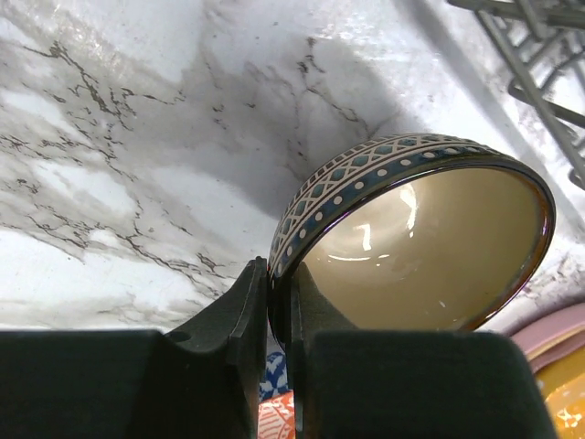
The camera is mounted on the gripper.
[request] The surface at (443, 267): more than 20 cm from the lens or not? Write 1 for yes and 0 for no.
[reply] 0
[request] What distance is there between the surface at (154, 207) and the surface at (443, 267)? (Unit: centimeters) Tell me briefly.
[reply] Just about 14.1 cm.
[request] How far off is the surface at (22, 205) from whoever took this picture? (Unit: centimeters) Tell me briefly.
[reply] I'd estimate 15.5 cm.
[request] Tell me whether the surface at (154, 207) is closer to the camera than the surface at (240, 27). Write 1 for yes and 0 for no.
[reply] 0
[request] Find the distance between the surface at (437, 262) and the surface at (509, 240). (Unit: centimeters) Tell me briefly.
[reply] About 3.4 cm.
[request] the surface at (437, 262) vs the surface at (509, 240), which is further away
Tell me briefly.
[reply] I'd go with the surface at (437, 262).
[request] Give the depth of the surface at (479, 18) relative to the camera. (Unit: centimeters) Tell me briefly.
[reply] Maybe 15.2 cm.
[request] Give the 3D distance separating the surface at (22, 205) and the surface at (479, 18). (Unit: centimeters) Tell me briefly.
[reply] Estimated: 21.4 cm.
